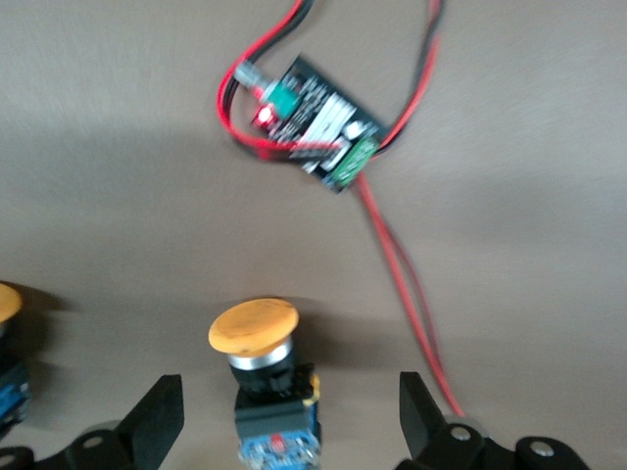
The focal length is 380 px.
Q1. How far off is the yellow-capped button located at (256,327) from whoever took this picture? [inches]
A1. ~6.4in

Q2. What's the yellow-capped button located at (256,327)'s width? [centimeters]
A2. ~3.9cm

